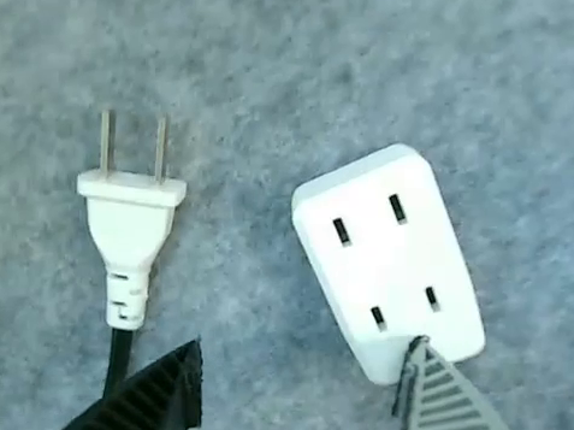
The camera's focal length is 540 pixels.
Q1. Checking: how far is the loose white two-prong plug @ x=131, y=224 from my camera right now, in meters? Leave out the unit.
A1. 0.123

Q2. Measure the width of the white outlet socket @ x=386, y=263 from the image. In meters, please. Leave out the unit.
A2. 0.032

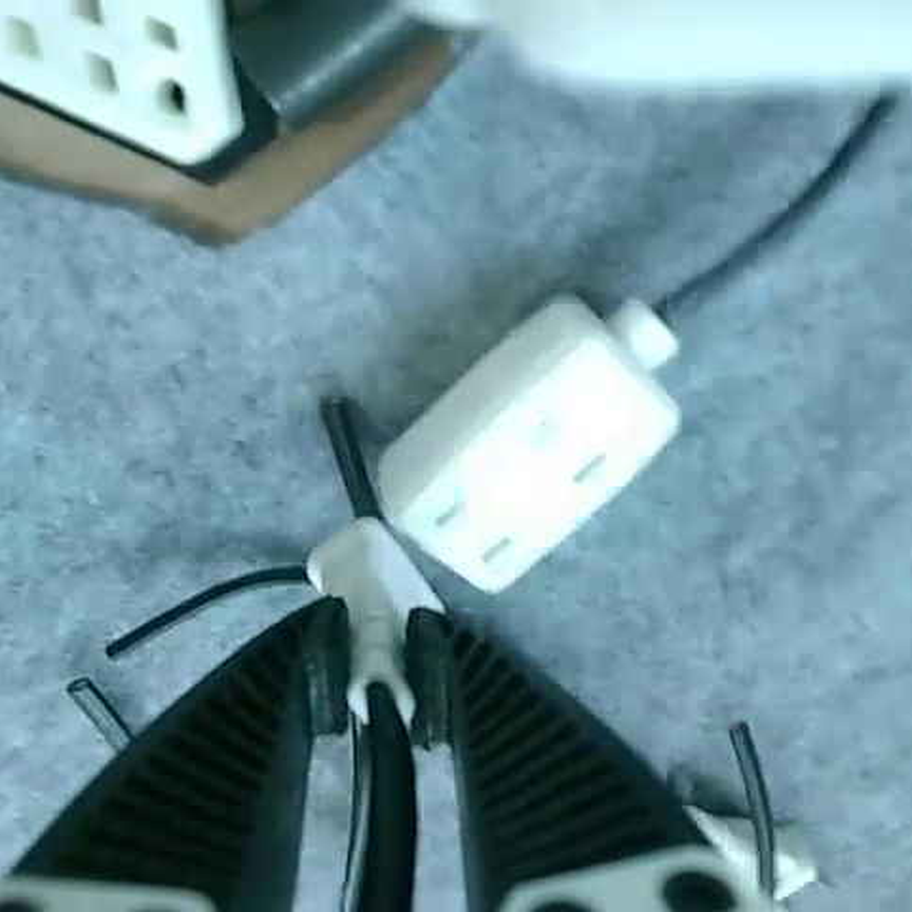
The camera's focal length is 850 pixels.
Q3. Checking: how far is the outlet socket @ x=529, y=464 from my camera right now, in meters? Leave out the unit.
A3. 0.152

Q4. Measure the width of the outlet socket @ x=529, y=464 from the image. In meters, please. Leave out the unit.
A4. 0.035

